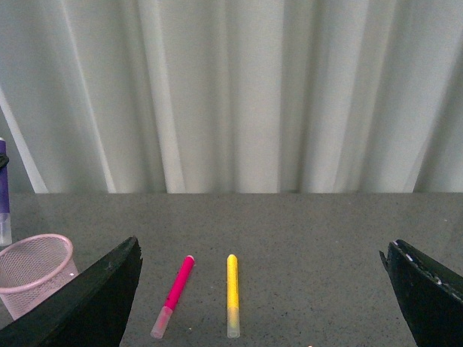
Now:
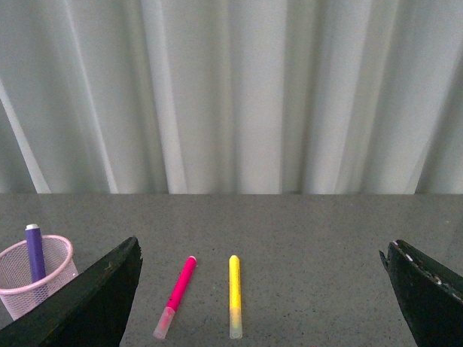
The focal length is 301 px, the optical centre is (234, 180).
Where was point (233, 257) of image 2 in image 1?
[231, 256]
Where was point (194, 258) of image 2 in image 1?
[192, 257]
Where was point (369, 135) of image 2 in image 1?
[367, 133]
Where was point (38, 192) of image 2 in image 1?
[36, 192]
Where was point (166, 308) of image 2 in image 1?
[164, 307]
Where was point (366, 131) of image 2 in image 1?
[364, 130]
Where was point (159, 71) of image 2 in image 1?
[157, 70]
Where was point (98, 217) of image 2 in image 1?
[96, 216]
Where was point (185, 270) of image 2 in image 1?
[183, 269]
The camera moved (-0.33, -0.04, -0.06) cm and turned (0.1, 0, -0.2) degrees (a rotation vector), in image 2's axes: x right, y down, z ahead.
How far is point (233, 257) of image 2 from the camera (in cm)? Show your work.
In image 1: (231, 256)
Lens distortion: small
Corrected for the turn = (231, 256) rotated by (-0.1, 0, 0.2) degrees = (231, 257)
Disparity in x = 231 - 233 = -2 px, too small to triangulate
Depth ~ 46.2 cm
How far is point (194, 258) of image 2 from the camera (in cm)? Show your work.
In image 1: (192, 257)
Lens distortion: small
Corrected for the turn = (192, 257) rotated by (-0.1, 0, 0.2) degrees = (192, 257)
Disparity in x = 192 - 194 = -2 px, too small to triangulate
Depth ~ 47.3 cm
